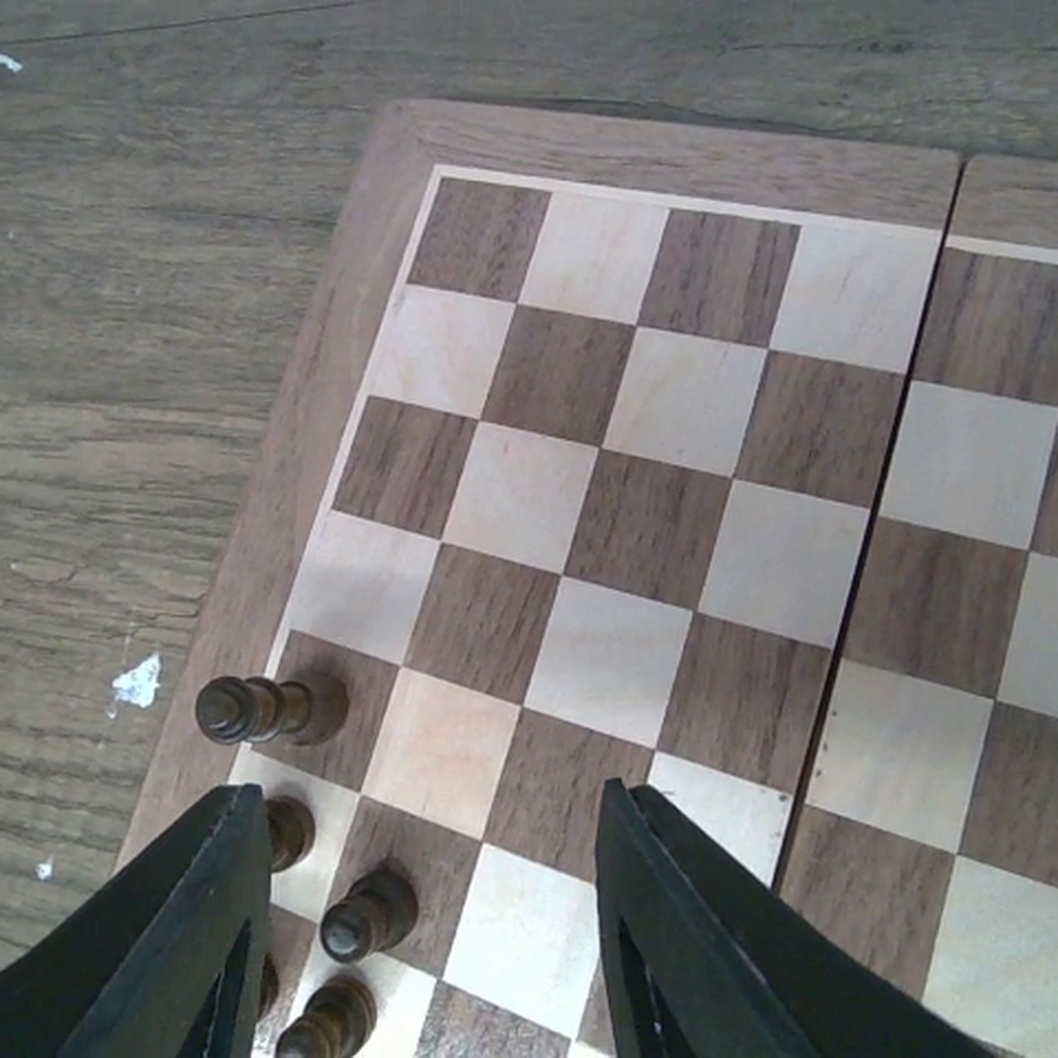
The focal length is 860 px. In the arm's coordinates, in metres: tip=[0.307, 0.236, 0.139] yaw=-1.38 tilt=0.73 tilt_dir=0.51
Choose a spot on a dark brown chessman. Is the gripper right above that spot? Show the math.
Dark brown chessman: pixel (373, 915)
Going straight down, the gripper lands at: (552, 794)
Gap right in the image ≈ -0.034 m
Gap up in the image ≈ -0.023 m
Image right, in the arm's axes = (cos(yaw), sin(yaw)) = (cos(-1.38), sin(-1.38)) = (0.190, -0.982)
Image up, in the arm's axes = (-sin(yaw), cos(yaw)) = (0.982, 0.190)
Move = gap right × image right + gap up × image up = -0.034 × (0.190, -0.982) + (-0.023) × (0.982, 0.190) = (-0.029, 0.029) m
Target = tip + move = (0.307, 0.236) + (-0.029, 0.029) = (0.278, 0.265) m
Distance to move = √((-0.029)² + 0.029²) = 0.041 m
Lined up (within 0.02 m)? 0.041 ≥ 0.02, so no
